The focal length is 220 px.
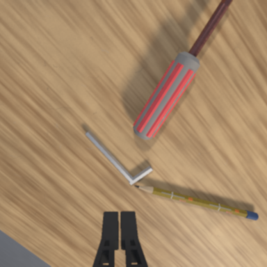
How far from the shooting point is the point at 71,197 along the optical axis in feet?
0.789

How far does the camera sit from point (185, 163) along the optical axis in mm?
235

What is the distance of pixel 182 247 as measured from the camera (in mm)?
276

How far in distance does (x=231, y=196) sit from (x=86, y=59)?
0.682 ft

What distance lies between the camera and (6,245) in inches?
43.71

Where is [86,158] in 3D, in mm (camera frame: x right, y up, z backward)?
(-48, -25, -225)

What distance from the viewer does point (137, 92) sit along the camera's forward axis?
0.205 metres

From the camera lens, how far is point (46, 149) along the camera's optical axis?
0.218m

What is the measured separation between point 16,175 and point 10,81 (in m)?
0.098

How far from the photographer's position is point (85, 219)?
0.253 m

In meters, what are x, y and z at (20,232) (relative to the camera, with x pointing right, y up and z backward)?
(-0.133, -0.116, -0.254)

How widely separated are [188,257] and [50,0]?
312 mm

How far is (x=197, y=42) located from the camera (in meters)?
0.180

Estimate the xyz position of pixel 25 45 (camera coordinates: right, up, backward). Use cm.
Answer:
(-9.2, 7.5, -18.3)

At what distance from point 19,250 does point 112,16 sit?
4.309 ft

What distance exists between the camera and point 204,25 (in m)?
0.189
